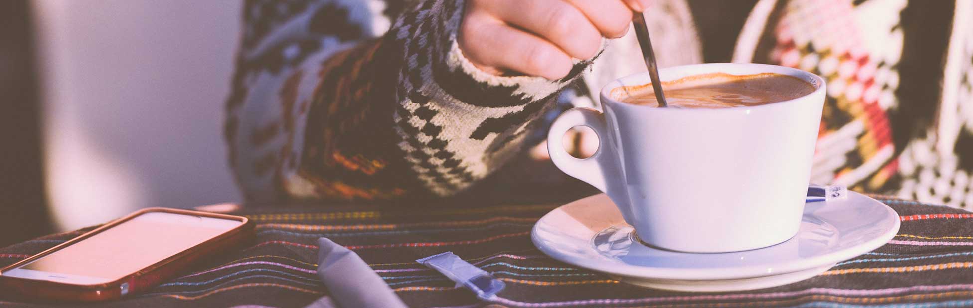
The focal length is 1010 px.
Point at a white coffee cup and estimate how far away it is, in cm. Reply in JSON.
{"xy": [702, 162], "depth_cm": 41.0}
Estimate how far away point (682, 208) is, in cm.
42.7
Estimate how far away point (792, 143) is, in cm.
41.4
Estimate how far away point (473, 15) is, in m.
0.440
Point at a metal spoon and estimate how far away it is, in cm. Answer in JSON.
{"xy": [648, 55], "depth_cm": 45.0}
